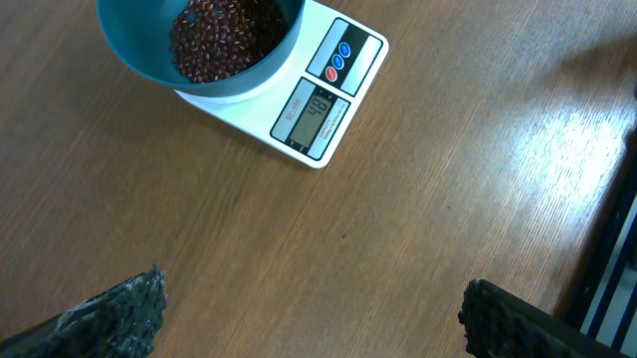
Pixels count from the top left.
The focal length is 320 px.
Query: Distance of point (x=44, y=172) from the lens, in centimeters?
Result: ~34.1 cm
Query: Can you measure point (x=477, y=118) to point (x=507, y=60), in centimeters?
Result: ~7.3 cm
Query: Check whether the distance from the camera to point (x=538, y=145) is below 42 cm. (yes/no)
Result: yes
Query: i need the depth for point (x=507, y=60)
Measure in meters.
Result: ~0.335 m
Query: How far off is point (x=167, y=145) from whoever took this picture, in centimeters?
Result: ~33.8 cm
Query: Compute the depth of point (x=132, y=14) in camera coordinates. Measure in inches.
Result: ~11.1 in
